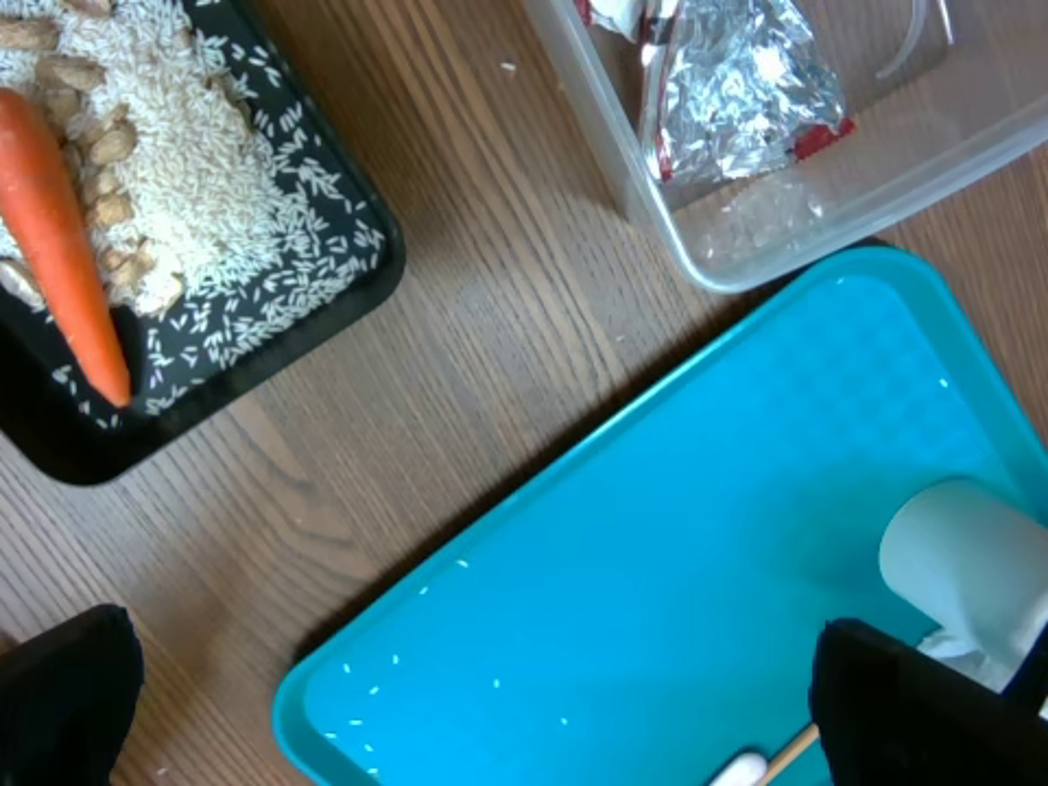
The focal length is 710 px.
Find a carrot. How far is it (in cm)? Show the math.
Location: (38, 230)
Opposite edges: (27, 260), (87, 228)
Size in the image = √((87 - 27)² + (260 - 228)²) = 68 px
Actual size ≈ 2.6 cm
Depth = focal length × actual size / size in the image = 710 × 2.6 / 68 = 27.1 cm
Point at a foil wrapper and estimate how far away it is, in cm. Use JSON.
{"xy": [752, 88], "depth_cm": 28.3}
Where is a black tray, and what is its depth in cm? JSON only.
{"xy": [324, 284], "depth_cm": 32.2}
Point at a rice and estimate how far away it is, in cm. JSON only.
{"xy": [193, 151], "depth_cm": 29.5}
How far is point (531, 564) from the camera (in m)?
0.374
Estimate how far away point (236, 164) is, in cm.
29.9
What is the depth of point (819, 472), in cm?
37.1
